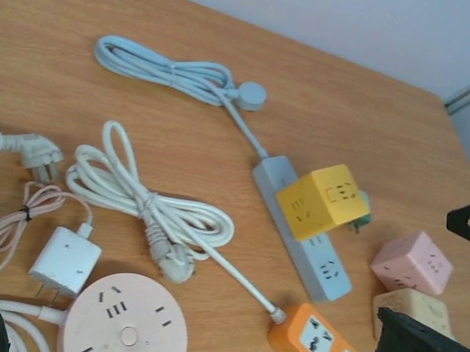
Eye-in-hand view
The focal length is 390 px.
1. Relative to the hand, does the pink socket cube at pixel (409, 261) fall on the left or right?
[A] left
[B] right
B
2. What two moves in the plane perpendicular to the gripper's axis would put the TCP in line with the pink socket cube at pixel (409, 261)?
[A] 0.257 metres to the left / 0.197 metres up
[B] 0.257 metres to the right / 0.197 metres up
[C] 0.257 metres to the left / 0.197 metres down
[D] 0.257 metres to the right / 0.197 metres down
D
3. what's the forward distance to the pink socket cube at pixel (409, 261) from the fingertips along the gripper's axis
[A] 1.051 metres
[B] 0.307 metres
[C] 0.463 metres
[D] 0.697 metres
B
